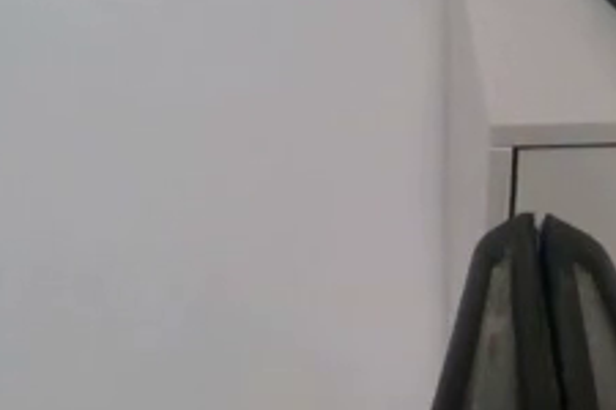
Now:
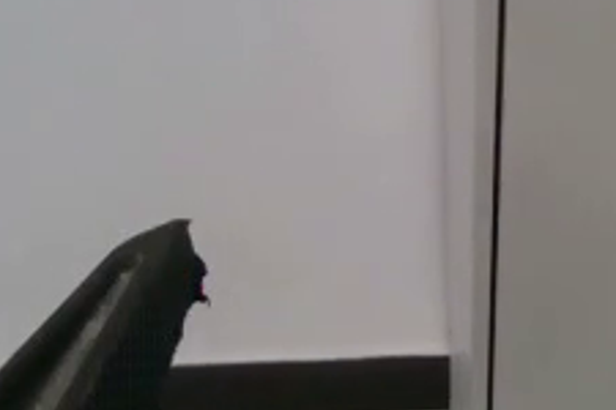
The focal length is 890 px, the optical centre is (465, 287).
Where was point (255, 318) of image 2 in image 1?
out of view
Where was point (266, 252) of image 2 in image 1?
out of view
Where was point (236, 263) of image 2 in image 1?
out of view
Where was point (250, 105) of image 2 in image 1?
[283, 383]
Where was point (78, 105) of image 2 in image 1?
[137, 386]
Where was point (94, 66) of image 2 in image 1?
[152, 360]
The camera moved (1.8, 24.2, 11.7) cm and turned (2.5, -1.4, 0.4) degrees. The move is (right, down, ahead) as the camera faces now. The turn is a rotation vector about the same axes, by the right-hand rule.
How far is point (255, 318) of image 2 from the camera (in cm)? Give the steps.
In image 1: out of view, so can't triangulate
Estimated depth ≈ 73.6 cm
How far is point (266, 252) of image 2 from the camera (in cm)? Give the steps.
In image 1: out of view, so can't triangulate
Estimated depth ≈ 69.7 cm
